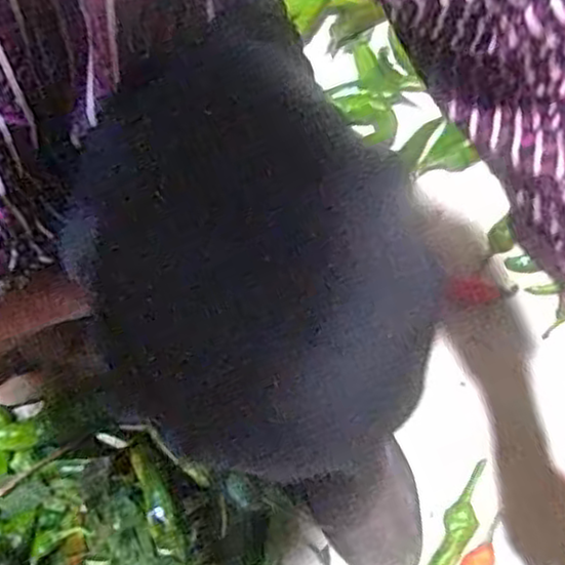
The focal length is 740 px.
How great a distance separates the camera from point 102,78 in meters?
0.282

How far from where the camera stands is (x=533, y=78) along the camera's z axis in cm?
32.3

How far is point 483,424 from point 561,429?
67 millimetres

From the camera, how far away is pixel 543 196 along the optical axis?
34.8cm

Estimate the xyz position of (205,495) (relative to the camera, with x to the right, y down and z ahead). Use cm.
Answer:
(-6.2, 17.4, 59.4)

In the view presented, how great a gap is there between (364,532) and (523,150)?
1.134 feet

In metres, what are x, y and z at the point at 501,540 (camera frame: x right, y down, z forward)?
(0.181, 0.214, 0.602)

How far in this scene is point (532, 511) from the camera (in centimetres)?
61.6

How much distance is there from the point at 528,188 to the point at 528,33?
0.277 ft

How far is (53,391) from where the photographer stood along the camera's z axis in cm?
64.3

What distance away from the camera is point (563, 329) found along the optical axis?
0.674 m

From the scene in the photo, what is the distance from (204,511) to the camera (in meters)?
0.591

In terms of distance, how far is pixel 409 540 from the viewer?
1.902 ft

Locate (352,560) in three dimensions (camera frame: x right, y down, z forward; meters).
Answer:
(0.056, 0.223, 0.581)

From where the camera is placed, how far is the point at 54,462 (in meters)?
0.610
